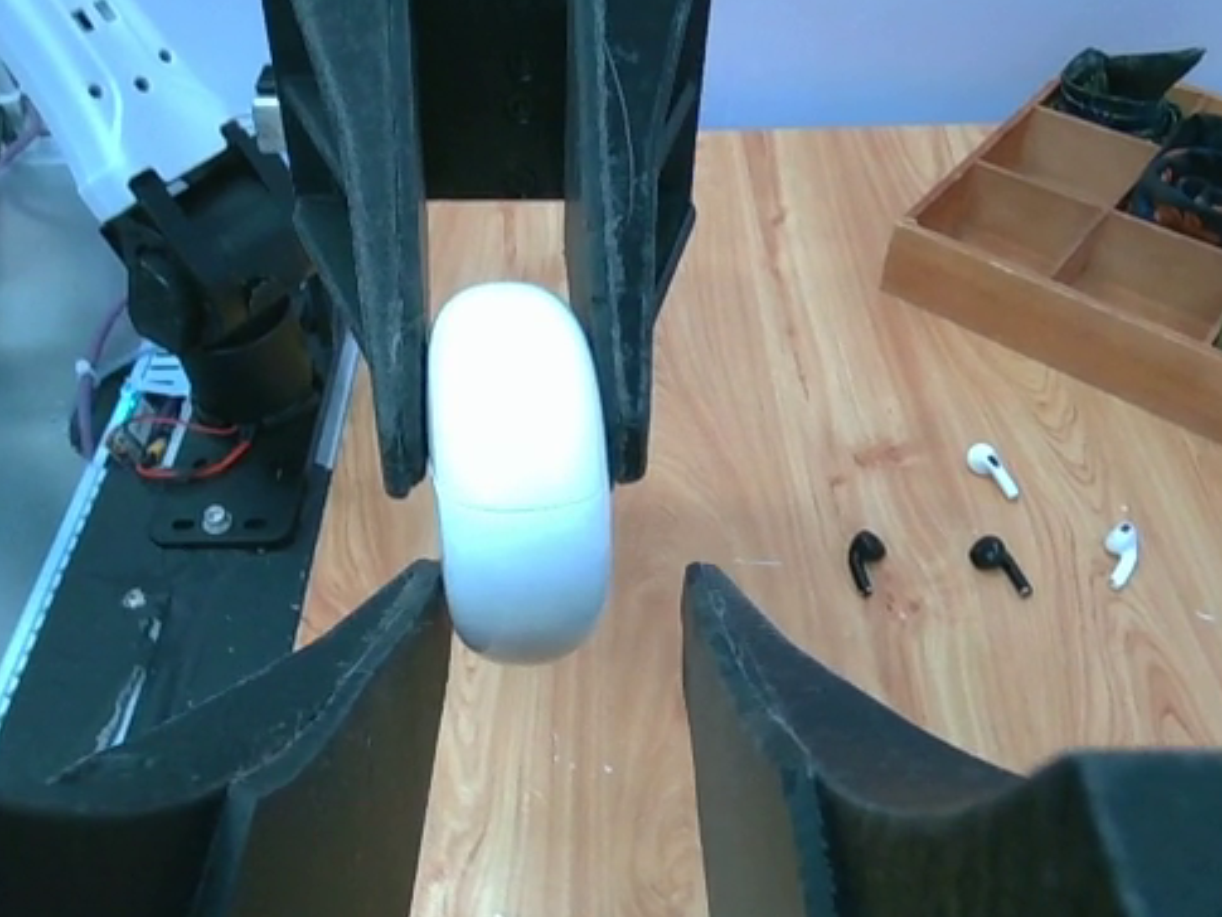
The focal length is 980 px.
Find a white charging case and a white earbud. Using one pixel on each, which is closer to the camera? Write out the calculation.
White charging case: at (517, 414), depth ≈ 10.7 cm
White earbud: at (981, 457), depth ≈ 48.8 cm
Comparison: 10.7 < 48.8
Closer: white charging case
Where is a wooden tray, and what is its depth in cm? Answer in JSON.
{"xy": [1036, 243], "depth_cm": 59.3}
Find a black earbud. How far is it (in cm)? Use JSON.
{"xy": [986, 552], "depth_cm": 45.3}
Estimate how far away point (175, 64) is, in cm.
40.9
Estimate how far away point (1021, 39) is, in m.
0.695
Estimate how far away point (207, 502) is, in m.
0.482
